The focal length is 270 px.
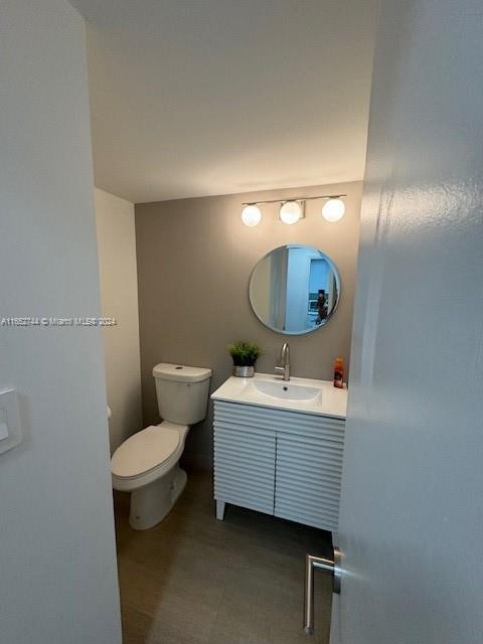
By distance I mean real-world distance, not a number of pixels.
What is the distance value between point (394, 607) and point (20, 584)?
0.83m

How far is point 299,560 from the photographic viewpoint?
1467 mm

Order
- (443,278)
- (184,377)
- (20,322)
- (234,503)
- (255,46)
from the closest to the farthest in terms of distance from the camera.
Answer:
(443,278), (20,322), (255,46), (234,503), (184,377)

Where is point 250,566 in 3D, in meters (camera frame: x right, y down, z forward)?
(0.04, 1.28, 1.43)

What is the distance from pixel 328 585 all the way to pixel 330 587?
0.5 inches

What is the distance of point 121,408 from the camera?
6.82 feet

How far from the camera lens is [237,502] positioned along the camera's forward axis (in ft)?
5.33

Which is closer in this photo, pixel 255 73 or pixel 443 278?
pixel 443 278

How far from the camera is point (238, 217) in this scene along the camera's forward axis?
6.25 feet

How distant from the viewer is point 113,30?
745 millimetres

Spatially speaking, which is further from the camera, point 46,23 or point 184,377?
point 184,377

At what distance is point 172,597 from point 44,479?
107 cm

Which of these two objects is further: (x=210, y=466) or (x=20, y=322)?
(x=210, y=466)

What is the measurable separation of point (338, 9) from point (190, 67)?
44cm

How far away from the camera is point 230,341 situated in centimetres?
202

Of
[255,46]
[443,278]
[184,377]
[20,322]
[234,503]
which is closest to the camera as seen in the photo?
[443,278]

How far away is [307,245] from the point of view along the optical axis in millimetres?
1802

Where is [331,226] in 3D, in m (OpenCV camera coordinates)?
(0.57, -0.60, 1.74)

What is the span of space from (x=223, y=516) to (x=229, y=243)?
1806 millimetres

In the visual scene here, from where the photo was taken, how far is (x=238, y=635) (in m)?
1.15

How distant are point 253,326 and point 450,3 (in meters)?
1.77

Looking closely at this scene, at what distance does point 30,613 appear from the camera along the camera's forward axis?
2.20ft

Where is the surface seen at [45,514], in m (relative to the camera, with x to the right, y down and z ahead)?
(-0.50, 0.49, 0.69)
